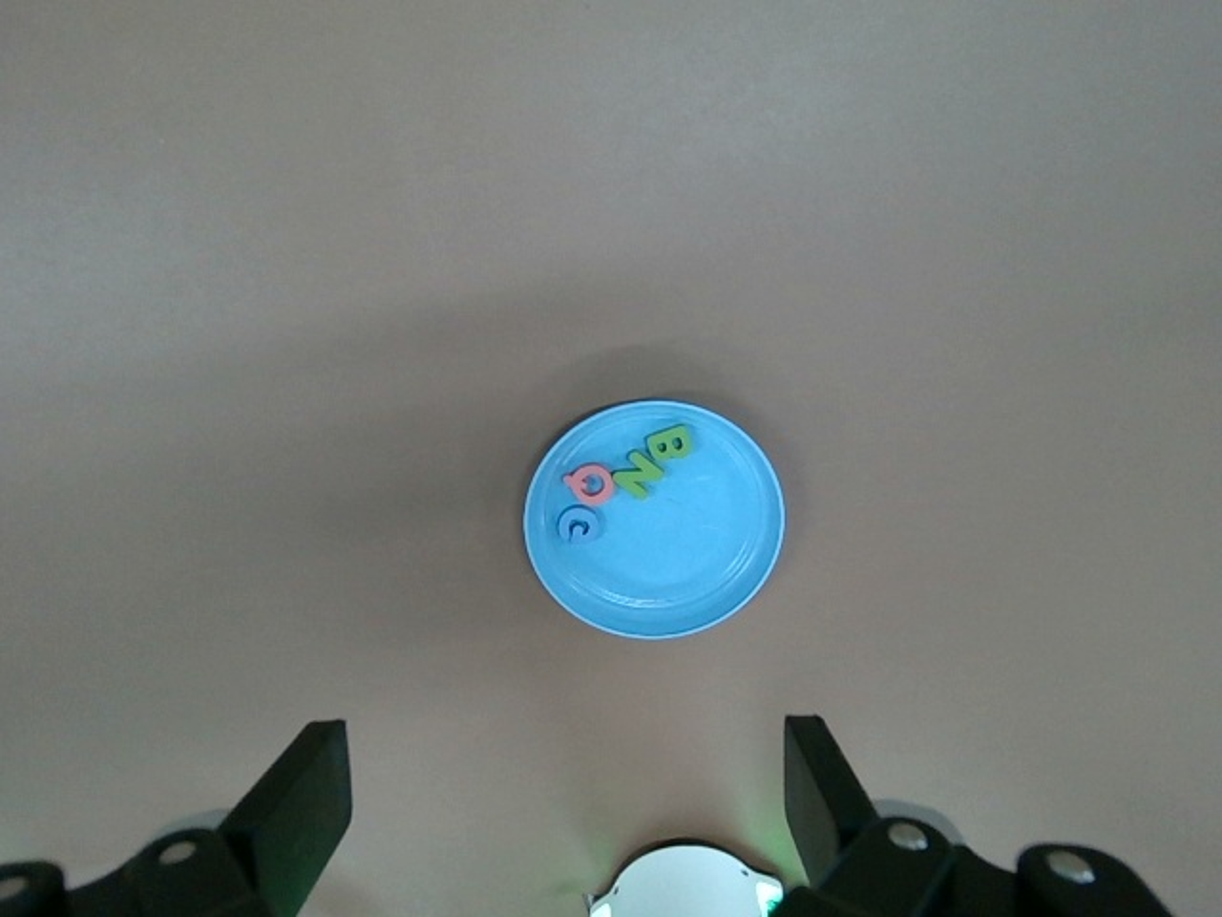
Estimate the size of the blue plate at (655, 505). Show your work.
True size ≈ 19.8 cm
Opposite edges: (524, 519), (783, 519)
Size in pixels = 783 - 524 = 259 px
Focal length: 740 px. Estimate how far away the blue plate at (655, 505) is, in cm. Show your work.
Distance = focal length * true size / size in pixels = 740 * 19.8 / 259 = 56.6 cm
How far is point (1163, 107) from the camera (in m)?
0.486
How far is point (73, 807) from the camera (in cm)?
68.9
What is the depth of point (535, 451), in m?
0.569
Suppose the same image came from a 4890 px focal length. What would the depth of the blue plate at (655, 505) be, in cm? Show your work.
Distance = focal length * true size / size in pixels = 4890 * 19.8 / 259 = 373.8 cm
